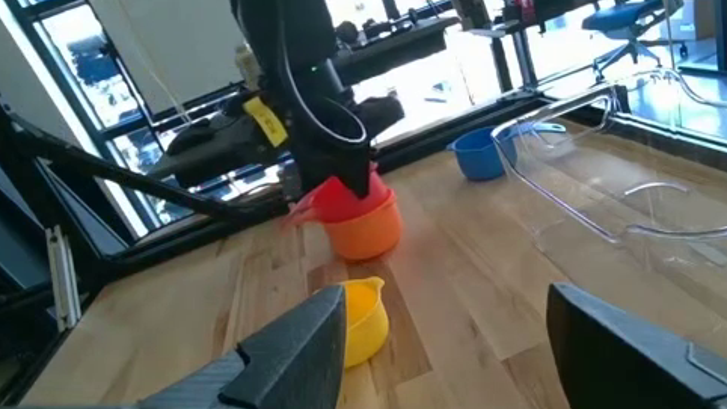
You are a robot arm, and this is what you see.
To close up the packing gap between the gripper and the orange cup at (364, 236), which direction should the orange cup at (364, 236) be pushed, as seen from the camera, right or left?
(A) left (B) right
(B) right
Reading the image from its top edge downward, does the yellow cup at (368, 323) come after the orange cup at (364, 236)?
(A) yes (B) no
(A) yes
